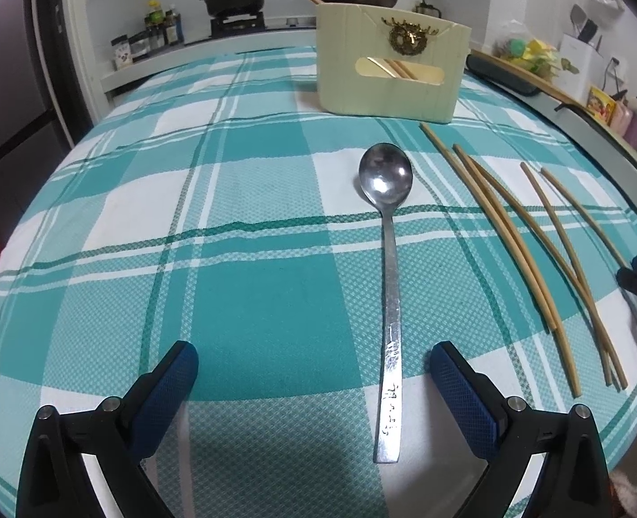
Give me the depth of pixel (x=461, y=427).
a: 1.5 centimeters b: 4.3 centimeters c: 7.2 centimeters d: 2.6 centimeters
c
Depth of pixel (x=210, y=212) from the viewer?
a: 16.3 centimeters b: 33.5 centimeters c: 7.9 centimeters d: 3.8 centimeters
a
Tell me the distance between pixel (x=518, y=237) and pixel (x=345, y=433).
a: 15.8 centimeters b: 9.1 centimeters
a
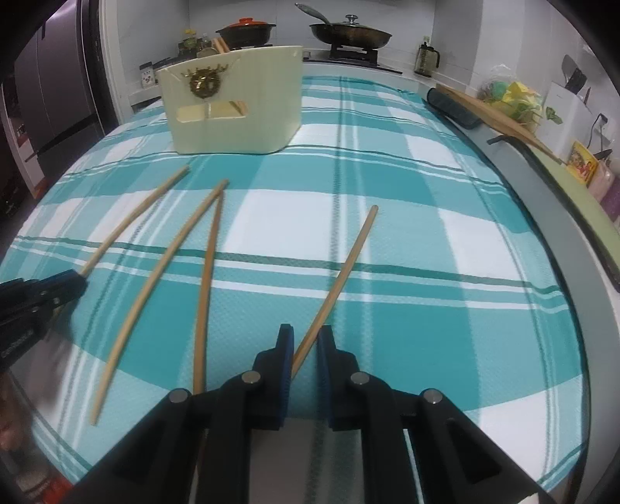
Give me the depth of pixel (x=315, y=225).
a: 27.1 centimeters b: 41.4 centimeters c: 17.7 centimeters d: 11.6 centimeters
c
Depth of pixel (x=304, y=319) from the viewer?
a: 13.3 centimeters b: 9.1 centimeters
a
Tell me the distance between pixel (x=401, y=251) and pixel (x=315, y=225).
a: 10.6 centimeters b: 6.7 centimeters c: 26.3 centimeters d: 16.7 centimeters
b
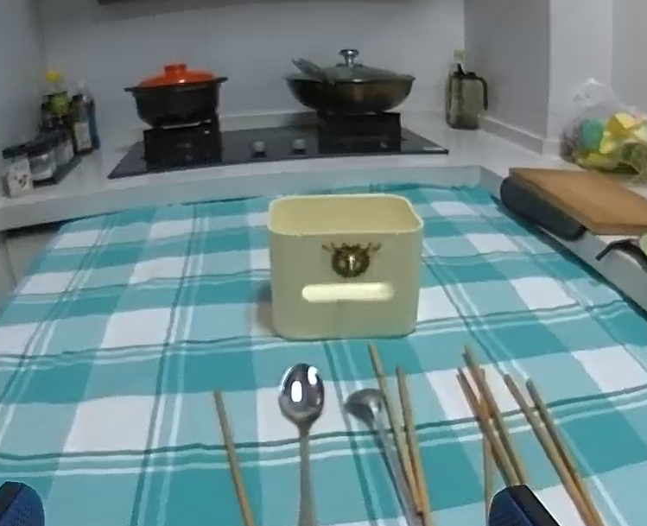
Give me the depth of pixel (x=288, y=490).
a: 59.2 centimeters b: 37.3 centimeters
b
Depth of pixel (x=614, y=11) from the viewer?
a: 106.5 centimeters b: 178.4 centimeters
a
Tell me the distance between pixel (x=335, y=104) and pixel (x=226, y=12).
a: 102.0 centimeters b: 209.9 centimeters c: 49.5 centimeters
c
